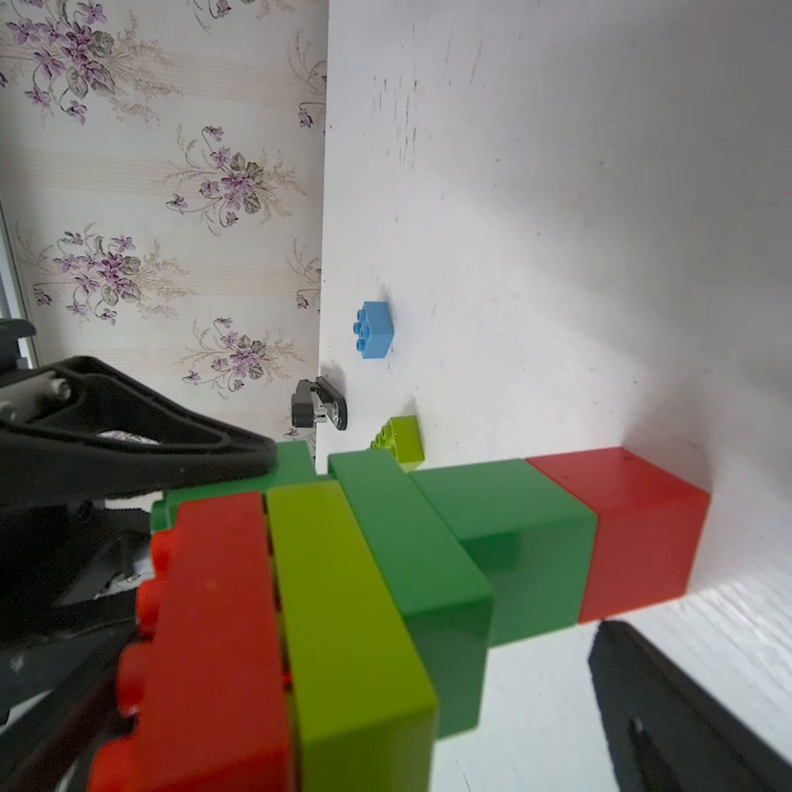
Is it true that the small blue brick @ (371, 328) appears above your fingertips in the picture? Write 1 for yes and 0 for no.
1
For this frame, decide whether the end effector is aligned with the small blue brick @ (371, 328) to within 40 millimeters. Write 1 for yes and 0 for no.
1
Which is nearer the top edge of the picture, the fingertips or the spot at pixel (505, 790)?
the fingertips
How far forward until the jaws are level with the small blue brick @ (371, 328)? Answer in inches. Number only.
10.3
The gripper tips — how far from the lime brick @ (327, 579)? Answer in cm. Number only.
2.2
